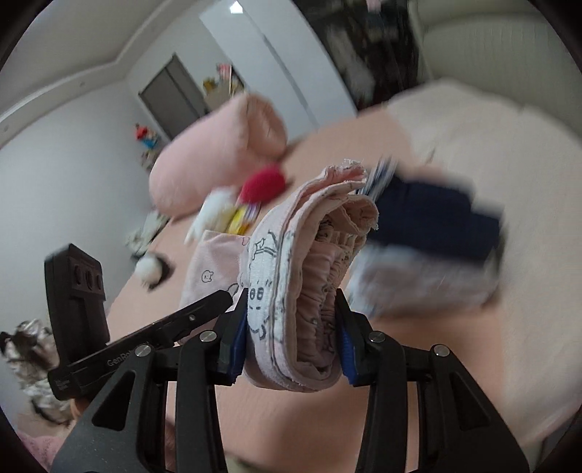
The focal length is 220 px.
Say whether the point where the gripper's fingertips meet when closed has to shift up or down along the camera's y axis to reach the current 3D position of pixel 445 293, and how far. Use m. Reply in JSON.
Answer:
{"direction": "down", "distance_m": 0.033}

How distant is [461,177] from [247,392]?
584 mm

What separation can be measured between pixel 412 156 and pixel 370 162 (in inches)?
5.37

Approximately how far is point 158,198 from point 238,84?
1504 mm

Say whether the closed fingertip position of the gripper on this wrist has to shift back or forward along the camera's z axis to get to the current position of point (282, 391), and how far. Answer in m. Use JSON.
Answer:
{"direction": "forward", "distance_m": 0.151}

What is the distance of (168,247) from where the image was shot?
103.1cm

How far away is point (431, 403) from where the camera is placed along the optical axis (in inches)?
1.89

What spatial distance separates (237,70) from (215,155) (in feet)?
4.808

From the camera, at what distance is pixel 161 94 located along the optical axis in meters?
2.099

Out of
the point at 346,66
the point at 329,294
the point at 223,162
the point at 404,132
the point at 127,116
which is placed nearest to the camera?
the point at 329,294

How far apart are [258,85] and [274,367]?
7.436 feet

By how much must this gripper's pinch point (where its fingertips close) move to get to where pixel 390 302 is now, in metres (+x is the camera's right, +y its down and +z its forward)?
(0.138, 0.046, 0.152)

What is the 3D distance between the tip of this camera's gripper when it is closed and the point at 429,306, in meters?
0.241

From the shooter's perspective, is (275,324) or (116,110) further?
(116,110)

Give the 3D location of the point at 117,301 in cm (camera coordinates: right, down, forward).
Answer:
(-93.4, 32.4, 93.8)

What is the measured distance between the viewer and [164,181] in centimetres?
103.6

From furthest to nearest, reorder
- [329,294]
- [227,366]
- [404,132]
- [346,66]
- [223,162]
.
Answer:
[346,66] → [223,162] → [404,132] → [329,294] → [227,366]

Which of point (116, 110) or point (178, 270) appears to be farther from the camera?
point (116, 110)

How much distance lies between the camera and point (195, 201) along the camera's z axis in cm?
107.9

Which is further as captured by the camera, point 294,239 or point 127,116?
point 127,116

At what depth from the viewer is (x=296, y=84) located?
5.578ft

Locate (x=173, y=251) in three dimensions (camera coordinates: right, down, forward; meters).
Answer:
(-0.530, 0.046, 0.941)

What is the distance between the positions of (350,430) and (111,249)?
2428 millimetres

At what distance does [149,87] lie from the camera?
2016 millimetres

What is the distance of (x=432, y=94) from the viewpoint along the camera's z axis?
2.268ft

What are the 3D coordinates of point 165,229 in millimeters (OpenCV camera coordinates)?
(-826, -82, 1346)

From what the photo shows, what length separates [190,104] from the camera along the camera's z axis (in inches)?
86.58
